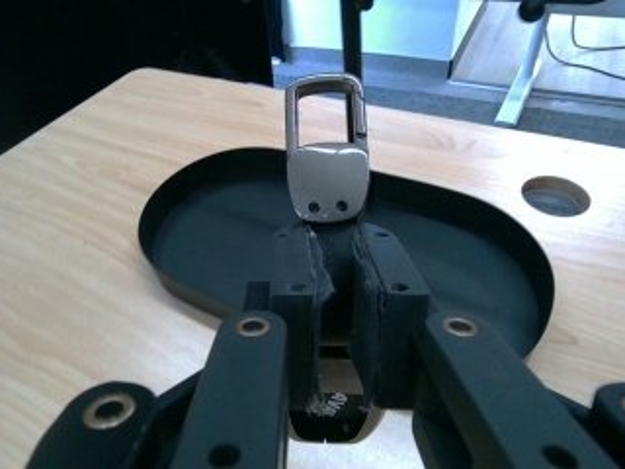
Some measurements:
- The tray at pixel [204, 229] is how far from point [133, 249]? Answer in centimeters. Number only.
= 6.0
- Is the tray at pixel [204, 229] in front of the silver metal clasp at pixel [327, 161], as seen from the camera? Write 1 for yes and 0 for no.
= 0
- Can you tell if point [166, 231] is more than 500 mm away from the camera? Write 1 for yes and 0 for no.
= 0
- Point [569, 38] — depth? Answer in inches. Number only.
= 75.4
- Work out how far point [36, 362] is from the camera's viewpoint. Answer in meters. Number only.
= 0.278
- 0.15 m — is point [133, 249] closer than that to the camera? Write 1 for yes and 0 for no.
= 0
